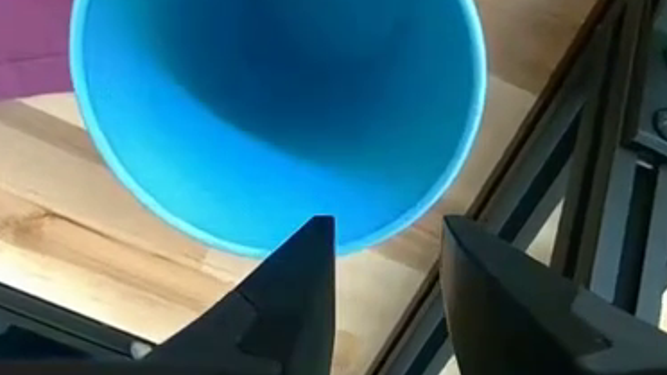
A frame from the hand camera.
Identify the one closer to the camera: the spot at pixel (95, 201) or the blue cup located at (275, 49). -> the blue cup located at (275, 49)
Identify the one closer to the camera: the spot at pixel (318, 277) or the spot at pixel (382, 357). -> the spot at pixel (318, 277)
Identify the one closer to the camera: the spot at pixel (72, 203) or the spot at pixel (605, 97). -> the spot at pixel (605, 97)
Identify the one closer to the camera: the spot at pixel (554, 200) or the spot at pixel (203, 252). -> the spot at pixel (554, 200)
